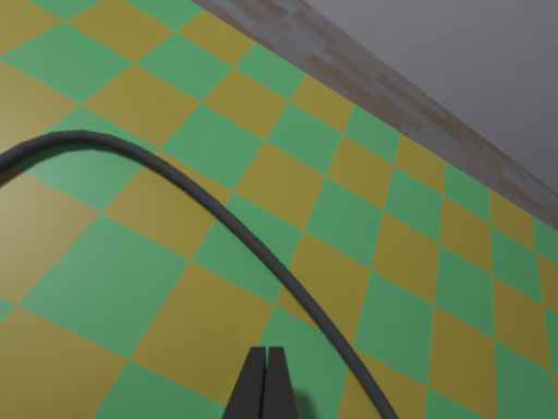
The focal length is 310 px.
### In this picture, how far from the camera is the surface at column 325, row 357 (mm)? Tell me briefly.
Estimated at 115 mm.

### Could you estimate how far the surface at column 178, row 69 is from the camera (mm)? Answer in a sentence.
The camera is 154 mm from the surface at column 178, row 69.

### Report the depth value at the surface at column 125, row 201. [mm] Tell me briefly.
Looks like 115 mm.

